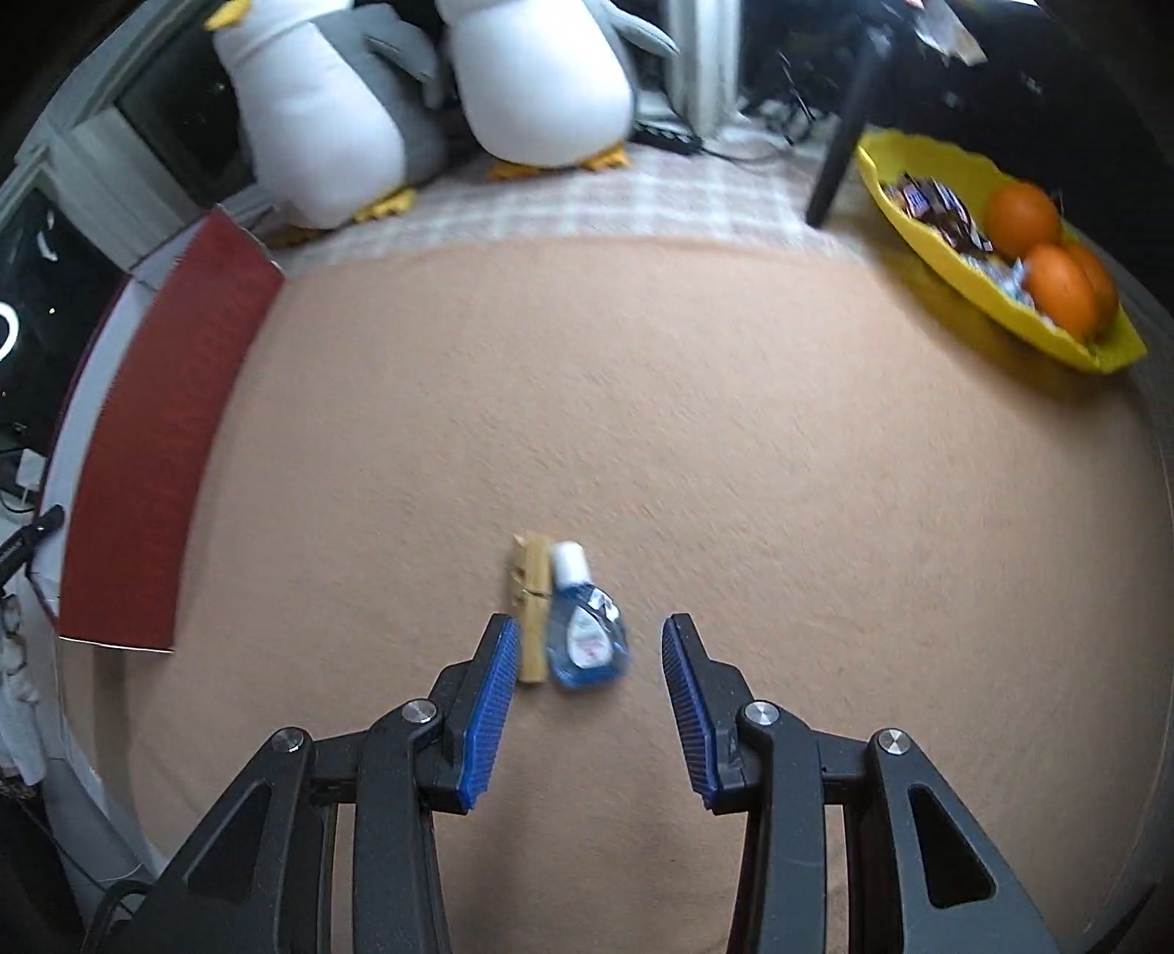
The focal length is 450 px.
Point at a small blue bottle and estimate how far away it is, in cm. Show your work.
Position in the image: (585, 627)
Edge pixels: (587, 563), (587, 685)
Span in the image = 685 - 563 = 122 px
Actual span ≈ 4.7 cm
Distance from the camera = focal length · actual span / span in the image = 450 · 4.7 / 122 = 17.3 cm
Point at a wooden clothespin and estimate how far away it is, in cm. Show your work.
Position in the image: (532, 551)
Edge pixels: (531, 532), (531, 682)
Span in the image = 682 - 532 = 150 px
Actual span ≈ 6.1 cm
Distance from the camera = focal length · actual span / span in the image = 450 · 6.1 / 150 = 18.3 cm
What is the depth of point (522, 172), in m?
0.264
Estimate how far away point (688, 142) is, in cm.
25.0
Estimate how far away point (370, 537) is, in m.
0.203
